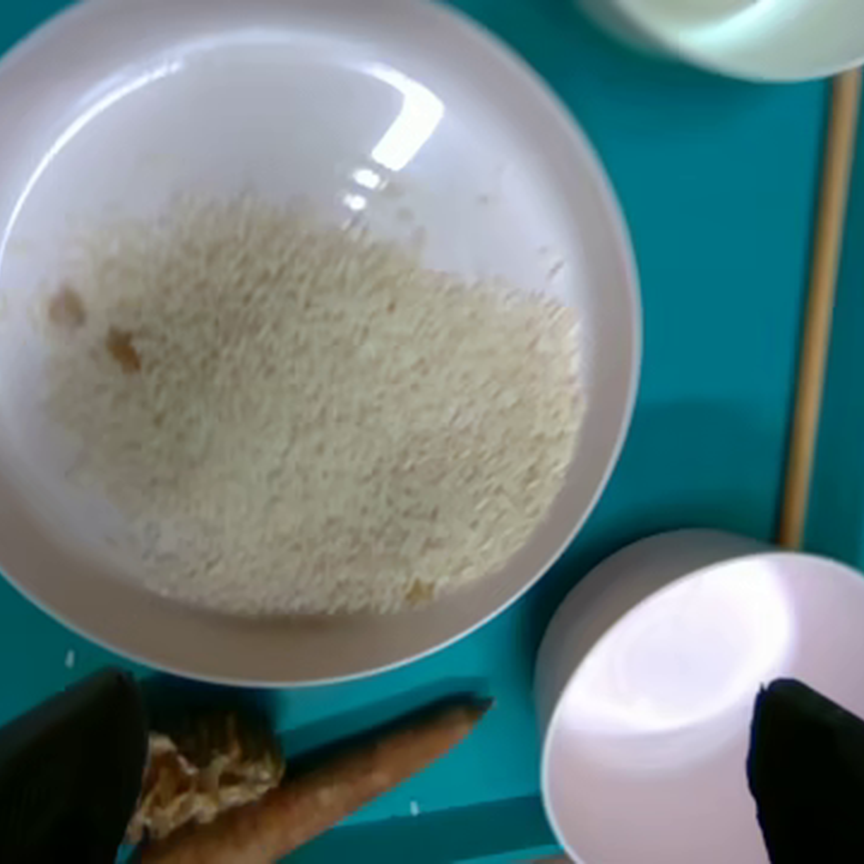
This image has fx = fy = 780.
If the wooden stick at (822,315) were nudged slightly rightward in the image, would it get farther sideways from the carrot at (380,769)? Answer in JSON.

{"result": "yes"}

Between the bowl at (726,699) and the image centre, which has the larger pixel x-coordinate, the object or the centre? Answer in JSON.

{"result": "the object"}

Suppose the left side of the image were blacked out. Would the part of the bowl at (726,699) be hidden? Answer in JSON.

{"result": "no"}

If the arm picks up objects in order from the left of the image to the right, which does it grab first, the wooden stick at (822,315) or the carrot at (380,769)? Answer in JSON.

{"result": "the carrot"}

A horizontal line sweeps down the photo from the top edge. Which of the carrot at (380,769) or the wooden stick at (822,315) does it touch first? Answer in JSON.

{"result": "the wooden stick"}

